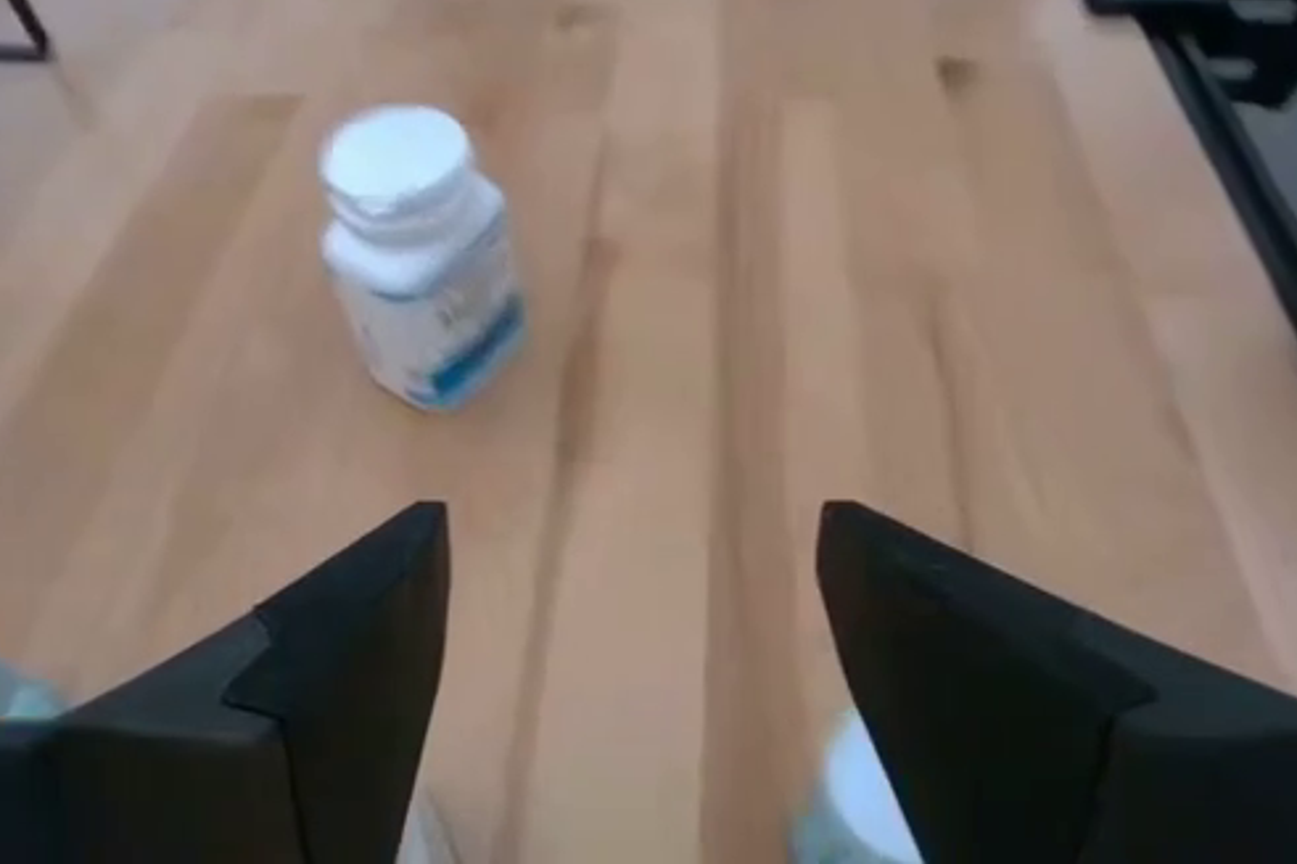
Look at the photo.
Query: 3 centimetres wide hole, the white bottle at (418, 254) pass or not
Result: nope
Query: What's your best estimate of how long the white bottle at (418, 254) is? No need to be exact. Spell it out.
Result: nine centimetres
Query: Give the depth of the white bottle at (418, 254) relative to the camera. No need to be exact. Spell it out.
Result: twenty-three centimetres
